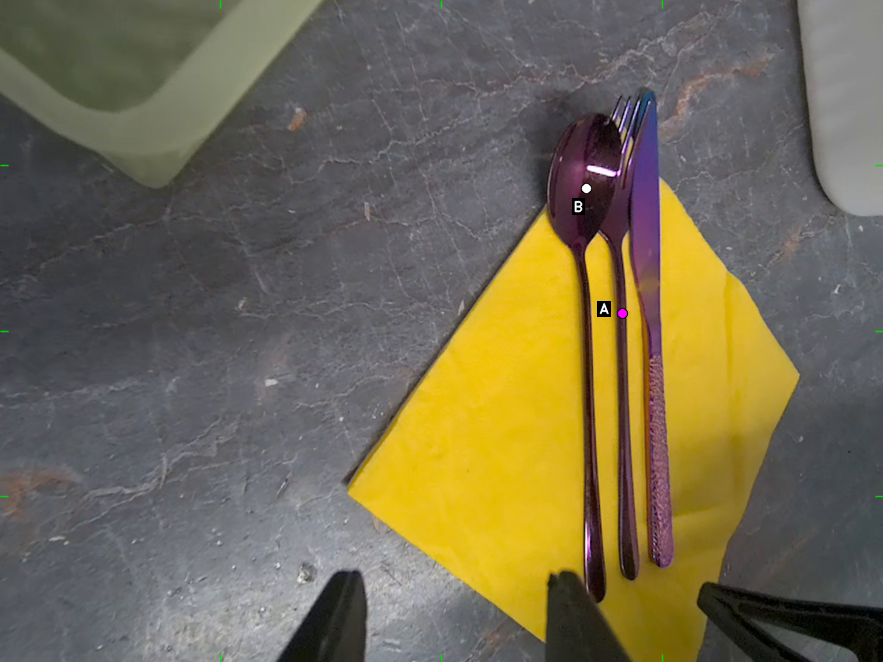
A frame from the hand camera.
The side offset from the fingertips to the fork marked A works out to 8.5cm to the right.
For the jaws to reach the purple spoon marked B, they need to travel 6.1cm to the right, 3.4cm up and 15.9cm forward.
